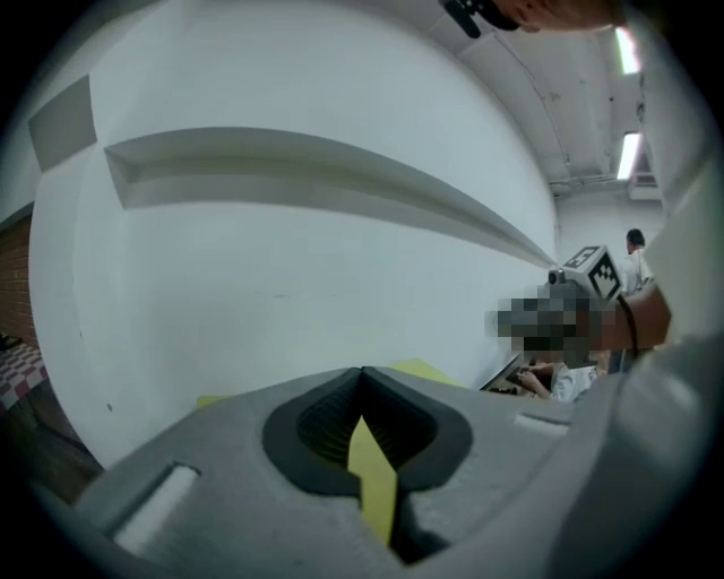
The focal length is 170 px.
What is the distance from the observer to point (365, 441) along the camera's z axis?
30.7 cm

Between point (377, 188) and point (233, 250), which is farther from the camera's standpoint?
point (377, 188)

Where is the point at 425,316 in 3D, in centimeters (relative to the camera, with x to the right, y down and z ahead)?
(30.7, 13.5, 78.8)

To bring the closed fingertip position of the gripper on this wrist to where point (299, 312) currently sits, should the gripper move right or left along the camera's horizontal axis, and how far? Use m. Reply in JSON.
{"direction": "left", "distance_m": 0.214}

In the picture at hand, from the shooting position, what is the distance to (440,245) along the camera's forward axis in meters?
0.78

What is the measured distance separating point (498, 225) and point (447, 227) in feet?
1.65

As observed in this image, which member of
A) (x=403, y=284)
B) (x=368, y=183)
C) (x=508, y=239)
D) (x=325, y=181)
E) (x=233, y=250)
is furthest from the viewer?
(x=508, y=239)

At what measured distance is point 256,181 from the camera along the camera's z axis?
0.43m

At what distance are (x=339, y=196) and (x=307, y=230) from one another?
168mm

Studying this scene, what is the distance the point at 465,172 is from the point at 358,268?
64.3cm

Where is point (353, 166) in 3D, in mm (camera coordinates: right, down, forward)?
(-28, -402, 495)

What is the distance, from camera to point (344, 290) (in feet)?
1.95

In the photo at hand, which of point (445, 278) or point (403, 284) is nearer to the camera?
point (403, 284)

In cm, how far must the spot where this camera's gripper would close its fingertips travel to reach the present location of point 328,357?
54.6

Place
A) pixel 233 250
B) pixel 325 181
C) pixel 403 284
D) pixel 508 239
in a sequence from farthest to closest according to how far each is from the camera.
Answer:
1. pixel 508 239
2. pixel 403 284
3. pixel 325 181
4. pixel 233 250

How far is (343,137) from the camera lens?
36.8 cm

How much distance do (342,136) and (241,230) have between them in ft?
1.28

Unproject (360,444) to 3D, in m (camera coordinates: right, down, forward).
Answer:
(-0.004, 0.346, 0.298)

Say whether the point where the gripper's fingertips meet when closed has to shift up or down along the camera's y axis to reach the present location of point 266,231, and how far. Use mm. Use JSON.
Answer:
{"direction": "up", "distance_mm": 226}

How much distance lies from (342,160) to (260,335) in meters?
0.61

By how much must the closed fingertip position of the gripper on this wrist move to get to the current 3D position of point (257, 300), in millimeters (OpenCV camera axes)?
(-330, -16, 367)

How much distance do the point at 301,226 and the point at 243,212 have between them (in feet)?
0.60

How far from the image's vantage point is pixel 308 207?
507 millimetres

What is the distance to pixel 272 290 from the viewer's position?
493 mm

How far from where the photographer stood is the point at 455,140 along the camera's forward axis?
56.3 cm

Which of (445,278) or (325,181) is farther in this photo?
(445,278)

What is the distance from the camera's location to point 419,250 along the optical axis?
72.1cm
